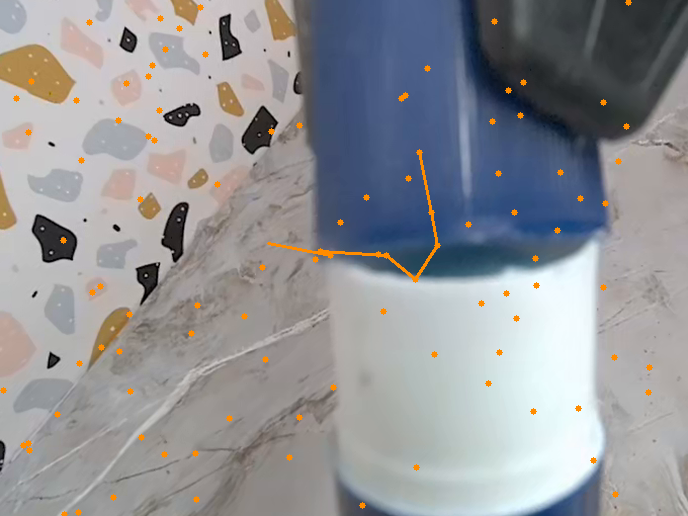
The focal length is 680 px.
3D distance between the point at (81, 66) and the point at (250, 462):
36.2 cm
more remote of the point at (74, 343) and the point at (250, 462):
The point at (74, 343)
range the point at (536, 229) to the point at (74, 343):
65.2 cm
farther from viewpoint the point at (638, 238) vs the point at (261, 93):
The point at (261, 93)
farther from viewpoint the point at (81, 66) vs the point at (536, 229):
The point at (81, 66)
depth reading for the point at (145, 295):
70.5 cm
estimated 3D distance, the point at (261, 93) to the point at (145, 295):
24.7 cm
